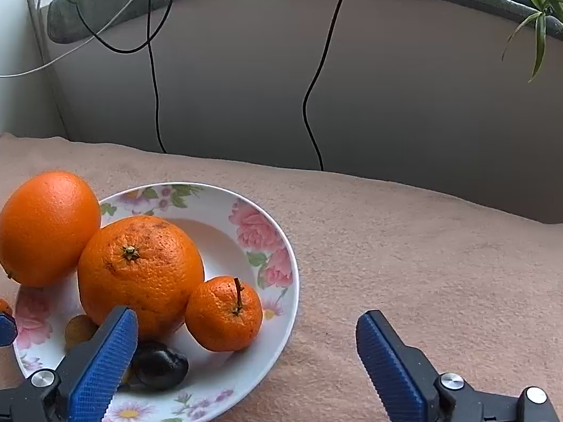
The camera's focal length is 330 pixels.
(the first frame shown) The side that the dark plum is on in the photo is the left.
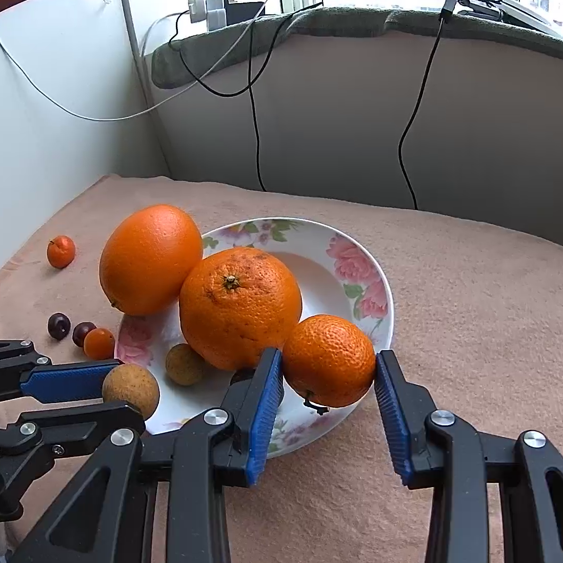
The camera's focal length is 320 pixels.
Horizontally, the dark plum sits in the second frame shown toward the left.
